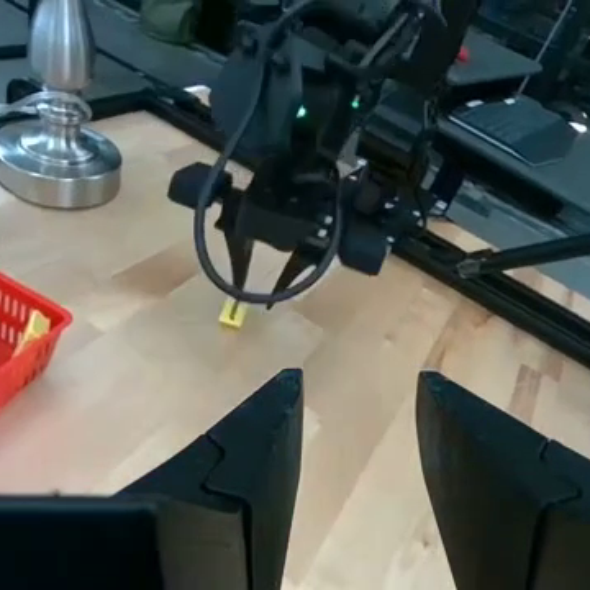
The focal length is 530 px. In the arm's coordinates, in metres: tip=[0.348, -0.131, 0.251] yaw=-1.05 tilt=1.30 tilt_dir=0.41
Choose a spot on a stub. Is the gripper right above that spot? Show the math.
Stub: pixel (235, 315)
Where the gripper would land: below the picture
Error right in the picture ≈ 0.011 m
Error up in the picture ≈ 0.319 m
Picture right, in the arm's axes = (cos(yaw), sin(yaw)) = (cos(-1.05), sin(-1.05)) = (0.498, -0.867)
Picture up, in the arm's axes = (-sin(yaw), cos(yaw)) = (0.867, 0.498)
Move = error right × picture right + error up × picture up = 0.011 × (0.498, -0.867) + 0.319 × (0.867, 0.498) = (0.282, 0.149) m
New position = tip + move = (0.348, -0.131) + (0.282, 0.149) = (0.630, 0.018) m
Distance to move = √(0.282² + 0.149²) = 0.319 m
Lined up (within 0.02 m)? 0.319 ≥ 0.02, so no
